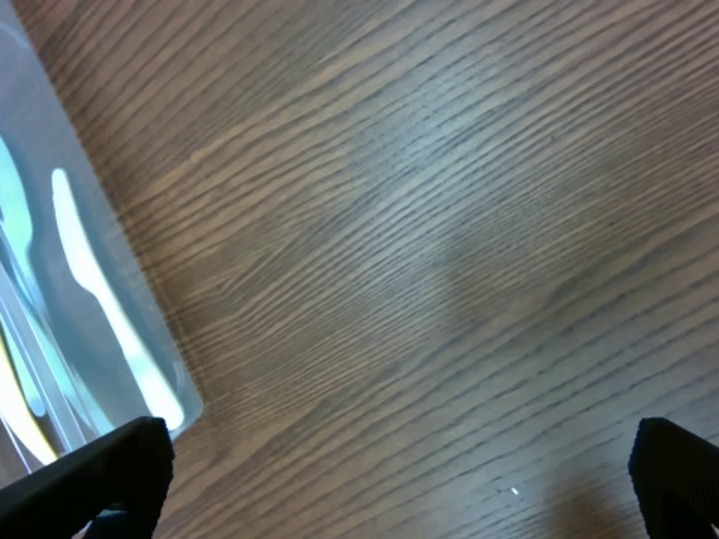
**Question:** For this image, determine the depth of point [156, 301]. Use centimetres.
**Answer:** 31.4 centimeters

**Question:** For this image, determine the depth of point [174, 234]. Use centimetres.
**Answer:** 30.4 centimeters

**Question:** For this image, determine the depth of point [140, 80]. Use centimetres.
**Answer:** 29.6 centimeters

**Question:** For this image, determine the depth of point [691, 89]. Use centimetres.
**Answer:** 21.2 centimeters

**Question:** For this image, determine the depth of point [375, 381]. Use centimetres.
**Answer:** 27.9 centimeters

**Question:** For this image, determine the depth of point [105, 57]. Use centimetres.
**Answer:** 30.0 centimeters

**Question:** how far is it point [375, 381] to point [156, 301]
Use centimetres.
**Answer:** 14.7 centimeters

